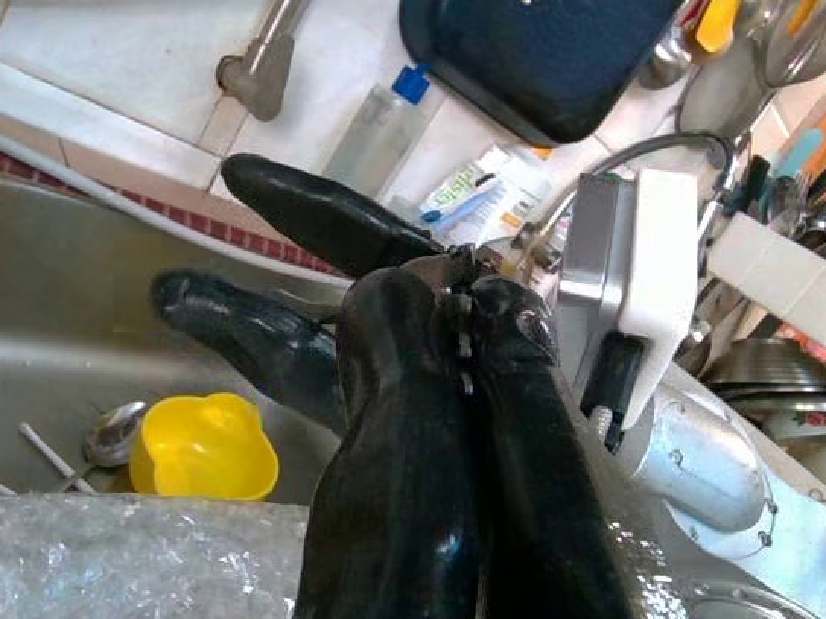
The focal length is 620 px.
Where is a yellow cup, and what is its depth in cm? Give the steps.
Location: (203, 446)
Edge pixels: (133, 446), (273, 446)
Apparent size = 273 - 133 = 140 px
True size ≈ 10.4 cm
Depth = focal length × true size / apparent size = 620 × 10.4 / 140 = 46.1 cm
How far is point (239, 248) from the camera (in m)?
0.516
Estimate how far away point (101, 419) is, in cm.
45.7
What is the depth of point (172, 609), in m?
0.154
